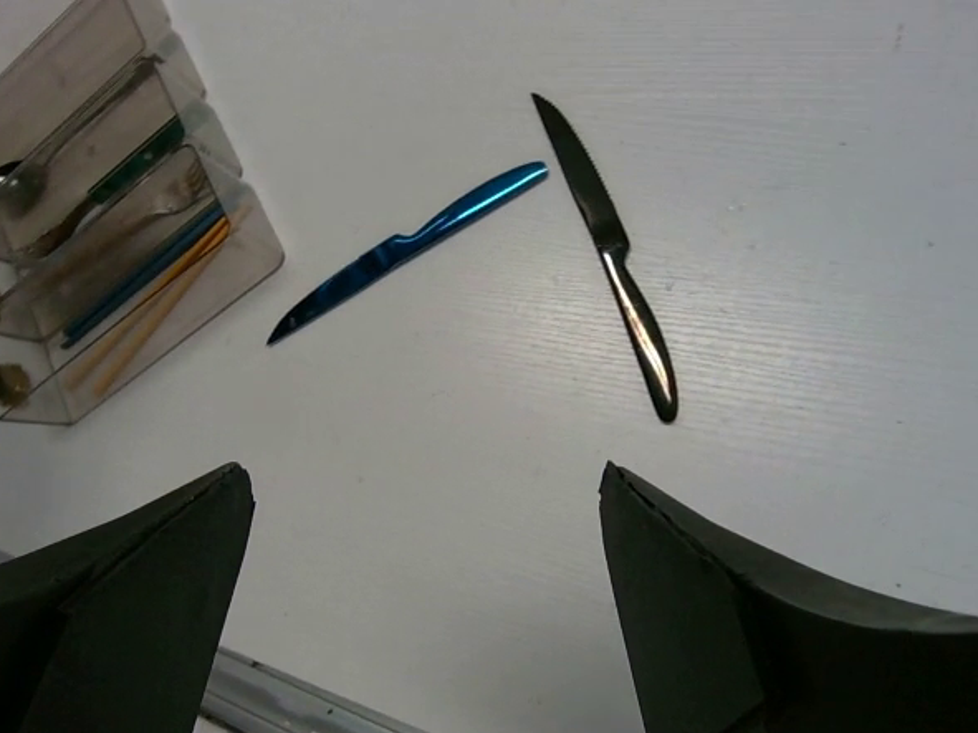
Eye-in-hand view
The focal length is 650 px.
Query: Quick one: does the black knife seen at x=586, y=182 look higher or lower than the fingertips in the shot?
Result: Higher.
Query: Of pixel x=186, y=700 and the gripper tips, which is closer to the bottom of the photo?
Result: Pixel x=186, y=700.
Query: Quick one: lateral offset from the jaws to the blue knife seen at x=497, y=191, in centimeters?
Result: Right 3.2 cm.
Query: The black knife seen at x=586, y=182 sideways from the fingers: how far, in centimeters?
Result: Right 8.4 cm.
